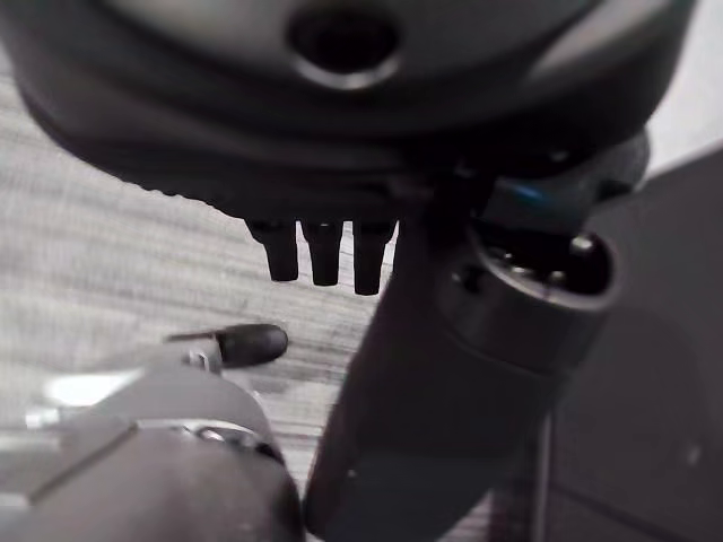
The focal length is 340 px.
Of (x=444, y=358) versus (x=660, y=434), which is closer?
(x=444, y=358)

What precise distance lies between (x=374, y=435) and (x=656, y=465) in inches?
17.10

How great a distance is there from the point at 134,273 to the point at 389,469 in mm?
573

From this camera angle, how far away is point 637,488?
0.370 metres

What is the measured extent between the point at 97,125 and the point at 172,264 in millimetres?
569

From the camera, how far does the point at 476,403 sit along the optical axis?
7.5 centimetres

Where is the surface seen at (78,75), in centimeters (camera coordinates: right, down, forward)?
(-4.1, -3.1, 4.9)

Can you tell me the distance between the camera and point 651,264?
1.309 feet

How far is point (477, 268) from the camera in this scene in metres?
0.062

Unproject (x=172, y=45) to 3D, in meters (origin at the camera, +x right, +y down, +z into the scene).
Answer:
(-0.024, -0.030, 0.043)

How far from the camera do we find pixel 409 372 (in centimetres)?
7.6

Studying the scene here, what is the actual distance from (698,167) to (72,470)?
1.829 feet

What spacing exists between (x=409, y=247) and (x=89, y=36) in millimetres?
59

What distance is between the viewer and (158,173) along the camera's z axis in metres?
0.062

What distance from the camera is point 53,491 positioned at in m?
0.091

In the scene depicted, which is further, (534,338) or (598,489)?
(598,489)

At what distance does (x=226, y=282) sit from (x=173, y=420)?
47.7cm

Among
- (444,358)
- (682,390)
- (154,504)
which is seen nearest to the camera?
(444,358)

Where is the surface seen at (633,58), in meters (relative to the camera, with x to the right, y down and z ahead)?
(0.034, -0.028, 0.042)

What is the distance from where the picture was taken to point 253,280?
0.602 metres

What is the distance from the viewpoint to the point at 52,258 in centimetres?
50.4

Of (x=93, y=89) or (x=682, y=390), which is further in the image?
(x=682, y=390)

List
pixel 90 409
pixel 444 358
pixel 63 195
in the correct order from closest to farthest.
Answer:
1. pixel 444 358
2. pixel 90 409
3. pixel 63 195
